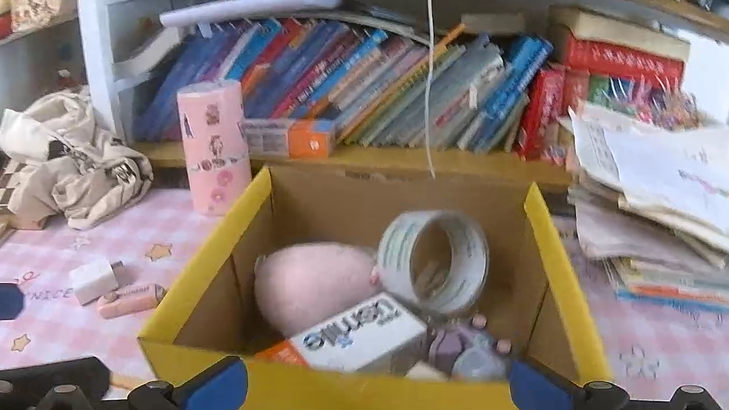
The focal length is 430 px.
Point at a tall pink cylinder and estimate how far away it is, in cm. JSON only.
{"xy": [215, 146], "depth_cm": 47.5}
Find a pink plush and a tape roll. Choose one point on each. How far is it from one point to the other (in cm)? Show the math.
Pink plush: pixel (304, 284), depth ≈ 31.4 cm
Tape roll: pixel (468, 274), depth ≈ 35.9 cm
Offset in the image plane ≈ 13.3 cm
Depth offset = 35.9 − 31.4 = 4.5 cm
Straight-line distance = √(offset in the image plane² + depth offset²) = √(13.3² + 4.5²) = 14.0 cm
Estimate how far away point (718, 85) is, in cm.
44.3
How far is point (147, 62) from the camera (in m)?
0.524
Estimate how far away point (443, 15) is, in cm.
58.4
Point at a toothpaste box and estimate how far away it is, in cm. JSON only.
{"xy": [376, 336], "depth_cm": 30.5}
